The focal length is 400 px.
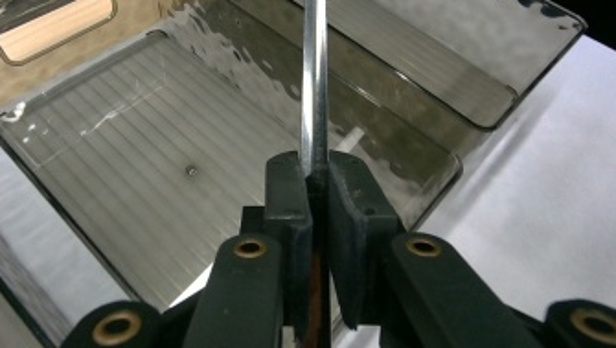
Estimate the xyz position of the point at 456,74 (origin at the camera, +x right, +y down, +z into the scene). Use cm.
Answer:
(12.8, -8.6, 35.2)

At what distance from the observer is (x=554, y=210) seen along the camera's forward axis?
0.296 metres

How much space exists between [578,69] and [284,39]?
11.75 inches

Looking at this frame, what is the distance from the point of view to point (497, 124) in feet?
0.733

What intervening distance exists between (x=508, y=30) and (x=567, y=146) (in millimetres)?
103

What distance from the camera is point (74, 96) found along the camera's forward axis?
0.283m

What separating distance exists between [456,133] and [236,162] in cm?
14.1

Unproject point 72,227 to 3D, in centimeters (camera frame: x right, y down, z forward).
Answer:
(-9.9, 2.2, 16.1)

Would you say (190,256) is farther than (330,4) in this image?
No

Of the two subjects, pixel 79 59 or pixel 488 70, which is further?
pixel 488 70

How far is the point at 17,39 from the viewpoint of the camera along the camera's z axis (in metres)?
0.242

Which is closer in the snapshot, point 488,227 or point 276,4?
point 276,4

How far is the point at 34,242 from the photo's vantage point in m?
0.226

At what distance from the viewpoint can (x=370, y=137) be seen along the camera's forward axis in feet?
0.795

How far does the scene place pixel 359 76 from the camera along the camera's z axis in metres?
0.248

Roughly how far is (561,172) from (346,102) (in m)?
0.189

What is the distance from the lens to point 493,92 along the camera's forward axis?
1.137 ft

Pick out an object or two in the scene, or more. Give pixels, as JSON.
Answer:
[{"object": "thin bright handle", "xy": [313, 54]}]
